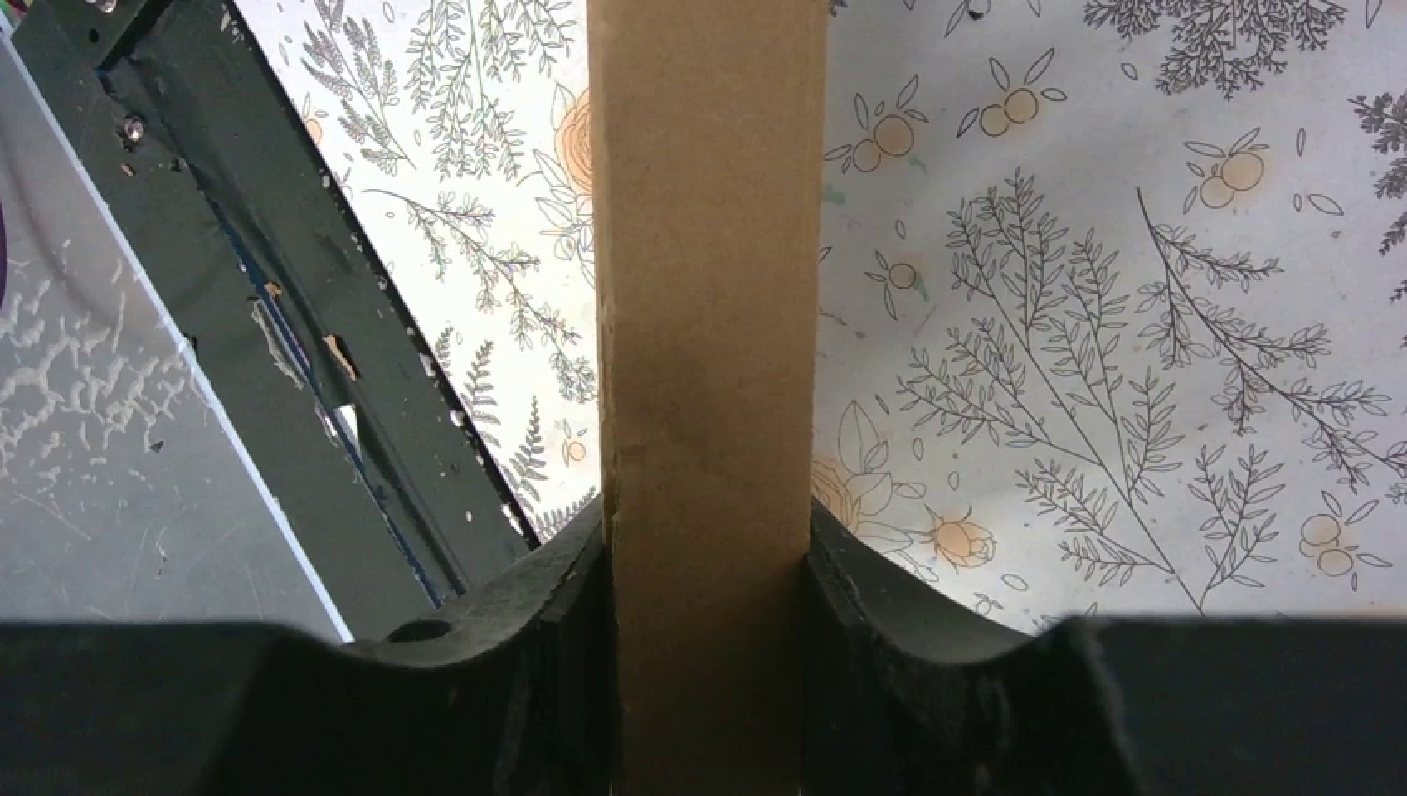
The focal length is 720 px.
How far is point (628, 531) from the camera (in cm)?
9.8
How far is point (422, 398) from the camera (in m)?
0.305
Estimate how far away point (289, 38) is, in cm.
29.1
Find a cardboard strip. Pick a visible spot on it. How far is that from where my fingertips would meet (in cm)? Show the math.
Where the fingertips would meet: at (706, 494), depth ~ 14.9 cm
Cardboard strip: at (710, 65), depth ~ 8.6 cm
Forward = object depth - fingertip depth = 8.6 - 14.9 = -6.3 cm
Right of the fingertips ~ 0.1 cm
Down from the fingertips ~ -5.9 cm
Straight-line distance = sqrt(forward**2 + right**2 + down**2) = sqrt((-6.3)**2 + 0.1**2 + (-5.9)**2) = 8.6 cm
